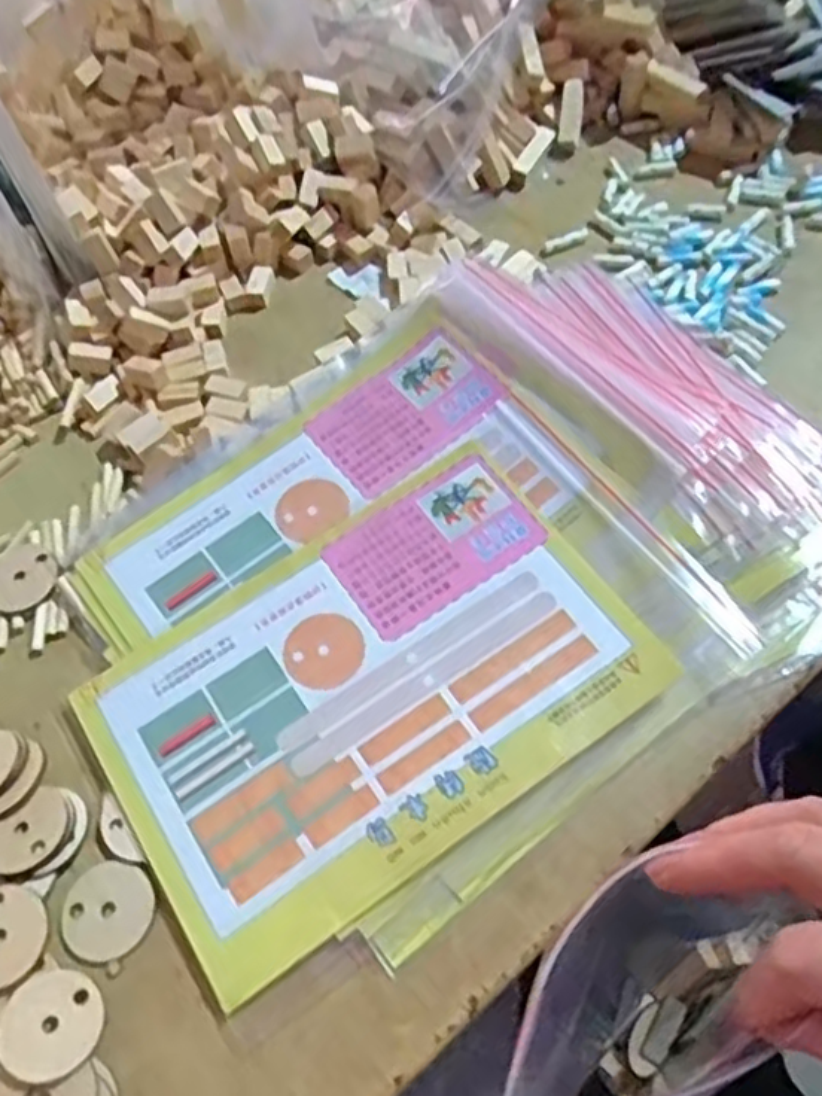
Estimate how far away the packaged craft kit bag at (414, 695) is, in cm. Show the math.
Opposite edges: (145, 854), (582, 554)
Real size ≈ 21.9 cm
Size in pixels = √((582 − 145)² + (854 − 554)²) = 530 px
Focal length ≈ 860 px
Depth = focal length × real size ÷ size in pixels = 860 × 21.9 ÷ 530 = 35.5 cm
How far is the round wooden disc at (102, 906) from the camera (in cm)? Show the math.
Opposite edges: (106, 860), (106, 965)
Real size ≈ 3.9 cm
Size in pixels = 965 − 860 = 105 px
Depth = focal length × real size ÷ size in pixels = 860 × 3.9 ÷ 105 = 31.9 cm
